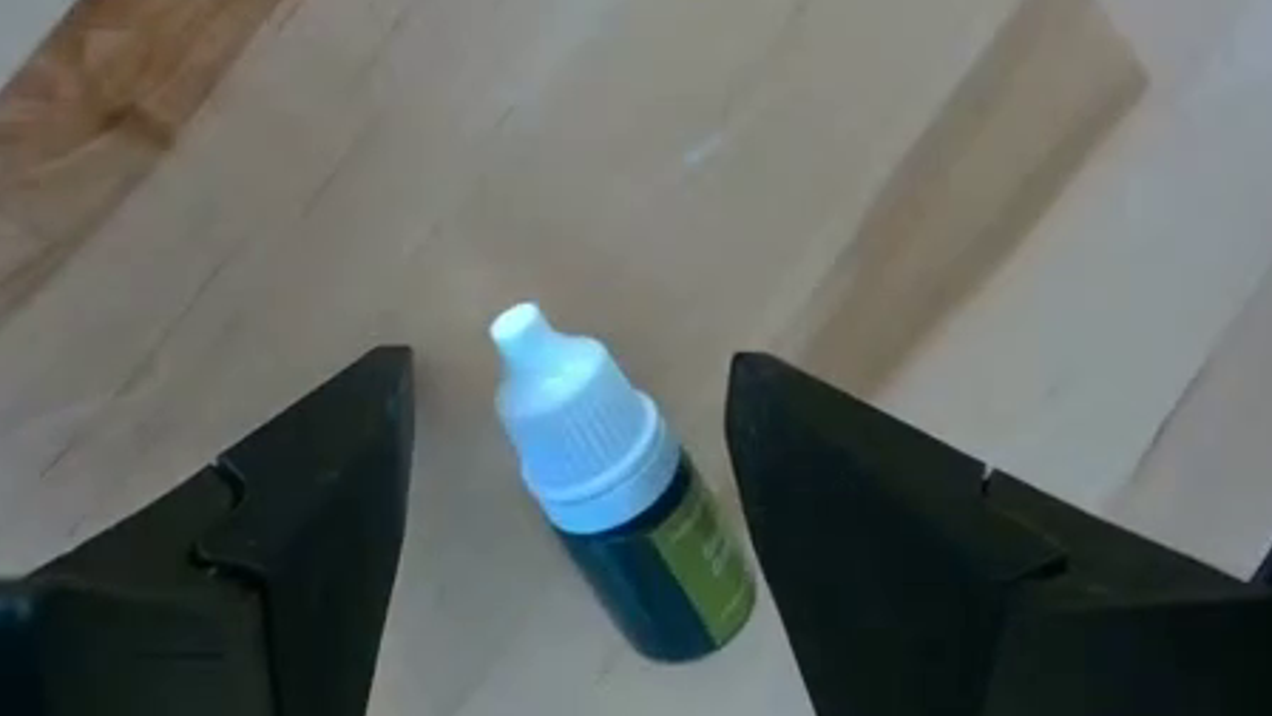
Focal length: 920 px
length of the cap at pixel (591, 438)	2.6 cm
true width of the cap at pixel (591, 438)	1.4 cm
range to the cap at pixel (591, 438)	9.7 cm
